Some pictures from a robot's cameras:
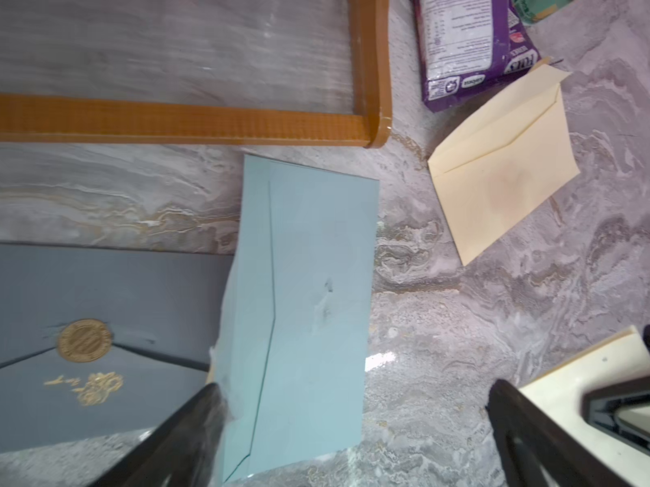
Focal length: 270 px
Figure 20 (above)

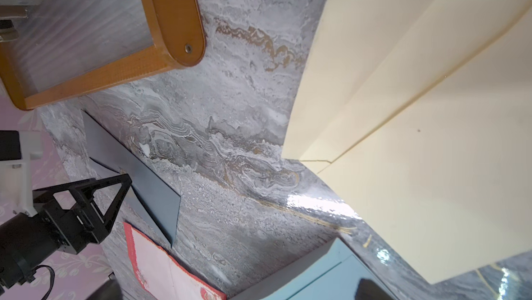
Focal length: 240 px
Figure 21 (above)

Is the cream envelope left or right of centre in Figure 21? Right.
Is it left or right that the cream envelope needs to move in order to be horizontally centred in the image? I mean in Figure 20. Left.
